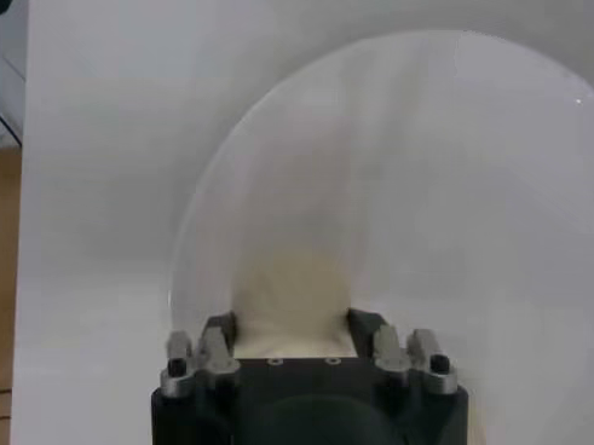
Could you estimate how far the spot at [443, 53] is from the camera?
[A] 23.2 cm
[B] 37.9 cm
[A]

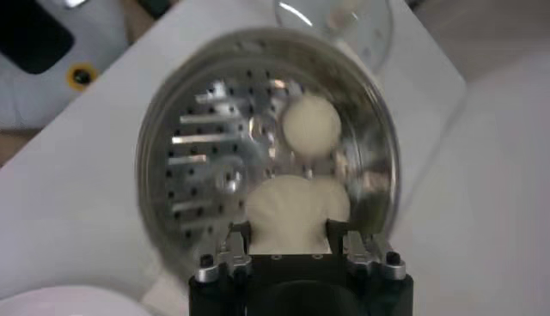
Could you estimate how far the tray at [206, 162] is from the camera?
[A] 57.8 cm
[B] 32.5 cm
[B]

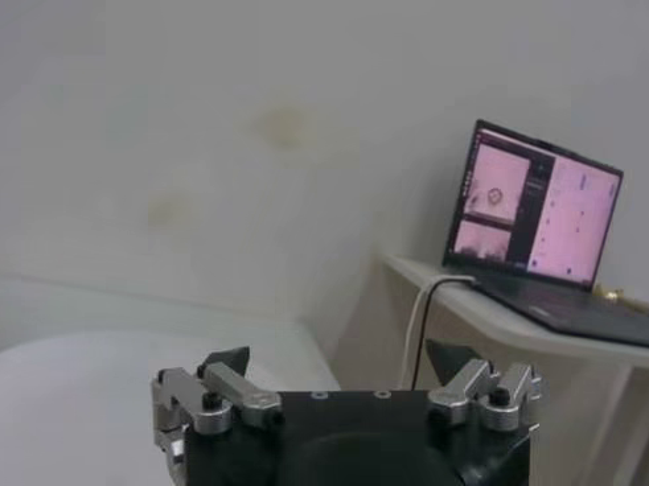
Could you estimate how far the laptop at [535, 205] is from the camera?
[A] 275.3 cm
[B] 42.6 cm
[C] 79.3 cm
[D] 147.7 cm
[C]

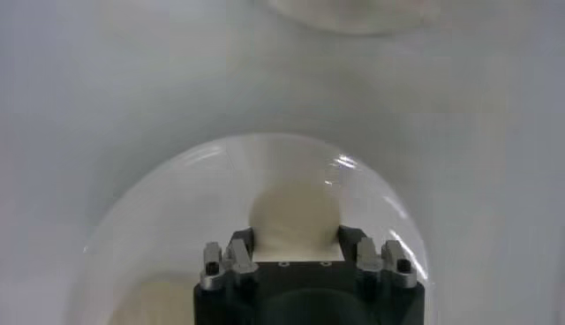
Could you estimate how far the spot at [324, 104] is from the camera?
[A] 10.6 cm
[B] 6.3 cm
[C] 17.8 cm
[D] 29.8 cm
[D]

